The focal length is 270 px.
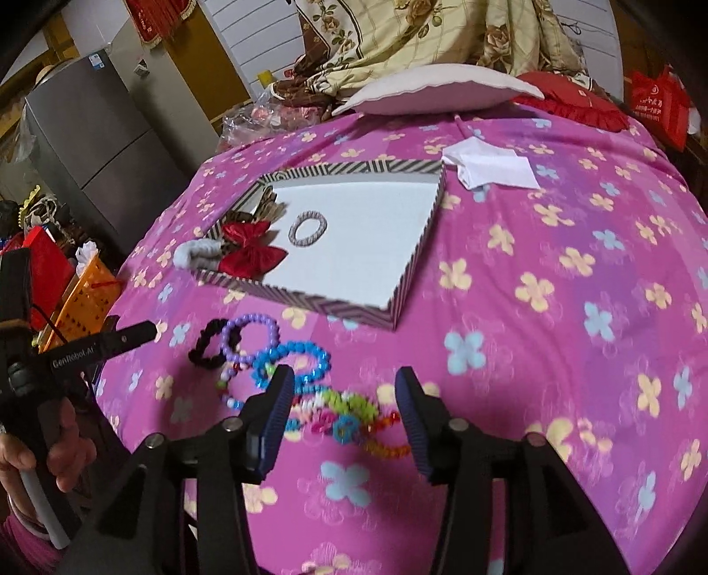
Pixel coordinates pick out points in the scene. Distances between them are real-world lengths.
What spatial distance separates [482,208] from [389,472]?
28.8 centimetres

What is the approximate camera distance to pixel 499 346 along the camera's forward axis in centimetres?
18.4

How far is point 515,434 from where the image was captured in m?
0.141

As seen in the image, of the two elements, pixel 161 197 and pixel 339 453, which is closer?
pixel 339 453

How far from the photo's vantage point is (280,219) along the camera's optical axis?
1.284ft

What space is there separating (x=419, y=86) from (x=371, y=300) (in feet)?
1.434

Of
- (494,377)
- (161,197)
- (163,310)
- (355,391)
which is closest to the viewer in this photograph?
(494,377)

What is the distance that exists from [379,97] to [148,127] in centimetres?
136.3

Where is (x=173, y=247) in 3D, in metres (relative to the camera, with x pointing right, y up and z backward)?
(-0.376, 0.124, -0.513)

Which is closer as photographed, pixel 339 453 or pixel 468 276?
pixel 339 453

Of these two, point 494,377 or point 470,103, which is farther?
point 470,103

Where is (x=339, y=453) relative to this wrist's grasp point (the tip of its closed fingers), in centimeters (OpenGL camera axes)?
(-0.3, -7.6, -5.1)

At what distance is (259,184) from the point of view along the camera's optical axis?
449 mm

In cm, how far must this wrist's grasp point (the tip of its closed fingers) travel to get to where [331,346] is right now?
11.0

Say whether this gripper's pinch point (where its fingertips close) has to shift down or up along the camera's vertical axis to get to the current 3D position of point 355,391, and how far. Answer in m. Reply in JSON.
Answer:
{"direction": "down", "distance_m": 0.034}

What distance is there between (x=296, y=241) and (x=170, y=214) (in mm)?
581

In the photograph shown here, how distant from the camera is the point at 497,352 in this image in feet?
0.596

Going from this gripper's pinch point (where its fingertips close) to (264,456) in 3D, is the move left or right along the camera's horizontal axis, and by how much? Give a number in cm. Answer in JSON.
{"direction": "left", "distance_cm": 2.5}

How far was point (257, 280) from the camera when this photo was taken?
1.063 feet

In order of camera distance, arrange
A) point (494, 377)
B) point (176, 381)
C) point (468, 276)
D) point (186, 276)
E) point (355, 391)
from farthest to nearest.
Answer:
point (186, 276), point (176, 381), point (468, 276), point (355, 391), point (494, 377)

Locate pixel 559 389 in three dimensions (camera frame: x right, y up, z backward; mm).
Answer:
(160, -64, -144)

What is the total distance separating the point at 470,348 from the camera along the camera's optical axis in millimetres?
192

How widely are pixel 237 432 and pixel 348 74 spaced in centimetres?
98.5

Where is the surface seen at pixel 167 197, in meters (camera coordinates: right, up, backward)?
(-0.978, 0.595, -1.215)

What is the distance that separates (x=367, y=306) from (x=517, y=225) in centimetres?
19.7

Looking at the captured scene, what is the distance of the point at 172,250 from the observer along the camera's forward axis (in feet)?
1.533

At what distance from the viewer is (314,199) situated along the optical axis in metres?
0.392
